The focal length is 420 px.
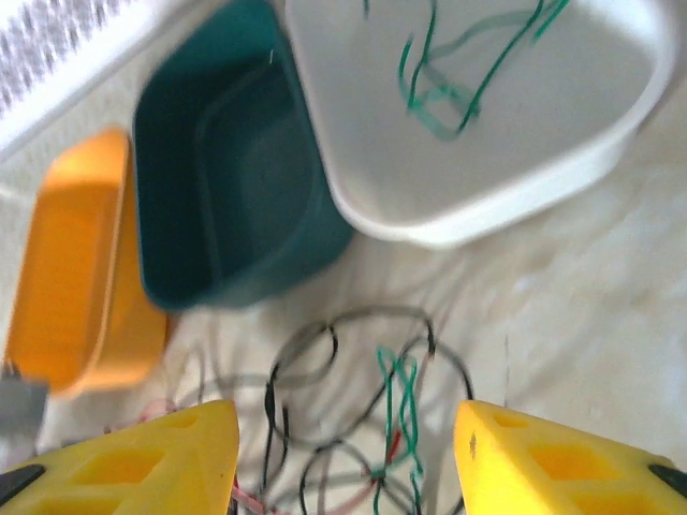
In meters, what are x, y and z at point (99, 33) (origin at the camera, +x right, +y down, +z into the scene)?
(-0.322, -0.301, 0.551)

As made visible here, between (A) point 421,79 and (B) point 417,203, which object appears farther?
(A) point 421,79

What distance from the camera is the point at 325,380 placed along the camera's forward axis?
0.917 ft

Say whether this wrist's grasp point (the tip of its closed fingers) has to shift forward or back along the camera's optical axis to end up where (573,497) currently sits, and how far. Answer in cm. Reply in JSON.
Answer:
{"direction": "back", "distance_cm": 3.6}

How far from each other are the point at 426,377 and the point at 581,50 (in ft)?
0.68

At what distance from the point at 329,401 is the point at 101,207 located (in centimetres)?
36.8

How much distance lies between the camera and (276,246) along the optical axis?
0.33 m

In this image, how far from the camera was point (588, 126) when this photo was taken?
23.0cm

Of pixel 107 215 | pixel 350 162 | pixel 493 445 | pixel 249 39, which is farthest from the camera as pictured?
pixel 107 215

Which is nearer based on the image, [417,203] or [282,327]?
[417,203]

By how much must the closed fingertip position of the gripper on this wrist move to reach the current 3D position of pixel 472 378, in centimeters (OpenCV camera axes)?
(7.0, 2.9, 13.8)

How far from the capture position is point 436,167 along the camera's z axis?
0.27 metres

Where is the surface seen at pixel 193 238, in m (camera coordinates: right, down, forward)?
(-0.127, -0.020, 0.356)

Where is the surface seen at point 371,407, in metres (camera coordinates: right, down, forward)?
(0.017, 0.089, 0.258)

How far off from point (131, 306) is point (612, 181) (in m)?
0.34

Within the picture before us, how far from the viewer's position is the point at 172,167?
14.86 inches

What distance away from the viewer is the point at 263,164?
0.36m

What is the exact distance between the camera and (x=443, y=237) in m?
0.23

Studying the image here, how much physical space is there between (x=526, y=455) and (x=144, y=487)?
0.06 metres

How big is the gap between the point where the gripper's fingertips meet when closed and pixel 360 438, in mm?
179

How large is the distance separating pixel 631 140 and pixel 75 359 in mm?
498

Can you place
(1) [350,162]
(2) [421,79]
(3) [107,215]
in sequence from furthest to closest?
1. (3) [107,215]
2. (2) [421,79]
3. (1) [350,162]

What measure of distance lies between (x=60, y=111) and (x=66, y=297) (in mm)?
377

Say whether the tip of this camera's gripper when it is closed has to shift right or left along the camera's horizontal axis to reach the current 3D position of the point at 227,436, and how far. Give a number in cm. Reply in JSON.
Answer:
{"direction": "left", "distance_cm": 2.4}

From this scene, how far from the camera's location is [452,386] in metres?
0.24

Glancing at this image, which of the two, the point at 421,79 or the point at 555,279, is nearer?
the point at 555,279

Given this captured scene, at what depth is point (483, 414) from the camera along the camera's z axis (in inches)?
3.21
